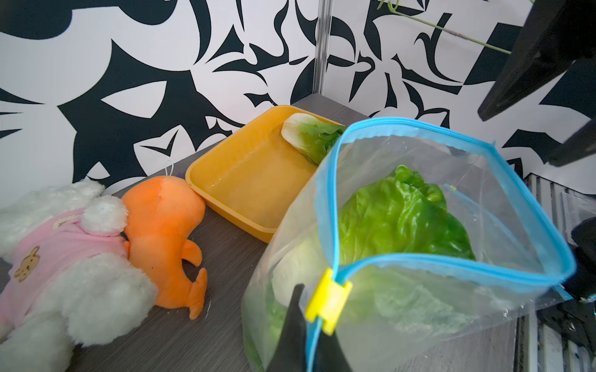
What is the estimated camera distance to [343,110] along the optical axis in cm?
75.9

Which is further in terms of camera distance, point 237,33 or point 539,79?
point 237,33

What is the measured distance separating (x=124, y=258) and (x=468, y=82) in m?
0.809

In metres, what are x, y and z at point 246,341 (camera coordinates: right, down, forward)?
(-0.077, 0.206, 0.281)

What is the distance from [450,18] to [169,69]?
26.32 inches

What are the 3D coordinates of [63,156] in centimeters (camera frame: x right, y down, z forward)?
(-42.4, -3.6, 36.6)

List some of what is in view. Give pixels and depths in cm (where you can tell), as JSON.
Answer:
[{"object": "smooth blue zip strip", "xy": [325, 205]}, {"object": "fluffy white plush bear", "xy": [80, 283], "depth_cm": 22.7}, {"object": "cabbages", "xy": [397, 219]}]

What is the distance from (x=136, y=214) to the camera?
0.303m

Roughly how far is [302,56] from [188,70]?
405mm

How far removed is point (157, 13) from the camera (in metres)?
0.378

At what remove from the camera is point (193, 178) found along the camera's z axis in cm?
39.9

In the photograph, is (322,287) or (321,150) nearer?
(322,287)

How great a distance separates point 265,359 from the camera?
14.4cm

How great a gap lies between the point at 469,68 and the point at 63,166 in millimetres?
912

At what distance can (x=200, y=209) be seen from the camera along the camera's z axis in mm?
365

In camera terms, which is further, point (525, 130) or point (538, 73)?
point (525, 130)

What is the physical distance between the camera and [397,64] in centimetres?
64.3

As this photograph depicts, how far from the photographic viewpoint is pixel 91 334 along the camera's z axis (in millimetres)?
194
